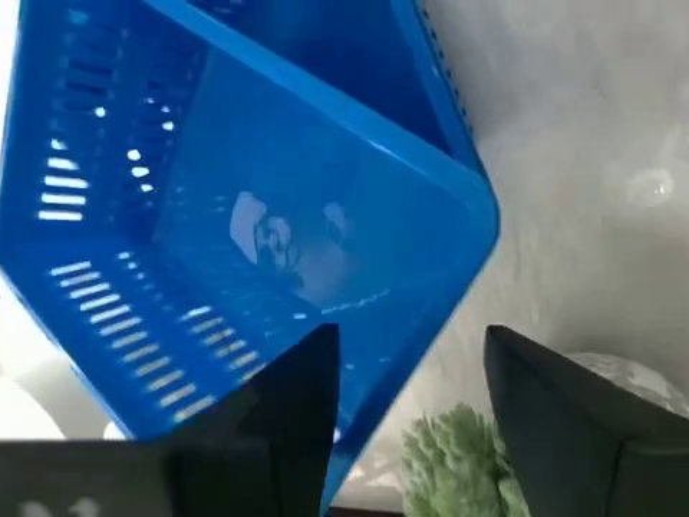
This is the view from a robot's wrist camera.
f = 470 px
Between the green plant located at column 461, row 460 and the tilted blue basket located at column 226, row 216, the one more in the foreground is the green plant.
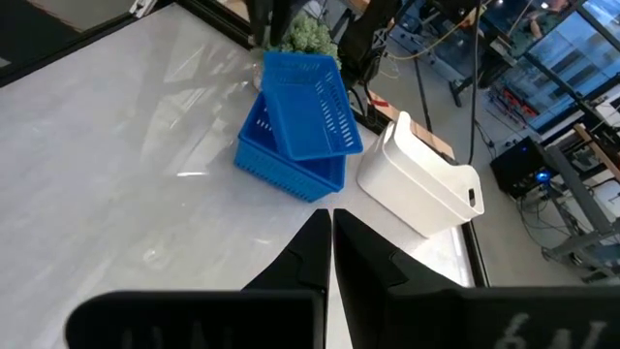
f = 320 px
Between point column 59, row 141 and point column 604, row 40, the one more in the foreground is point column 59, row 141.
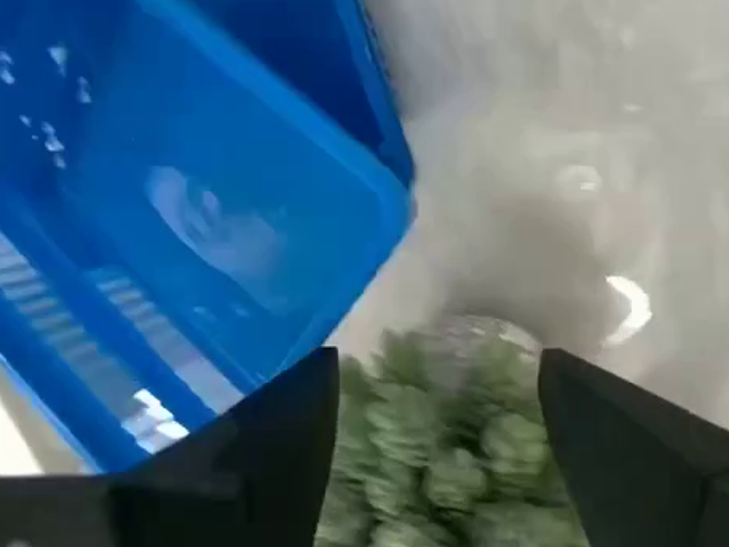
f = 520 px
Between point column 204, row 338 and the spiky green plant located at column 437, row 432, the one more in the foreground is the spiky green plant located at column 437, row 432.
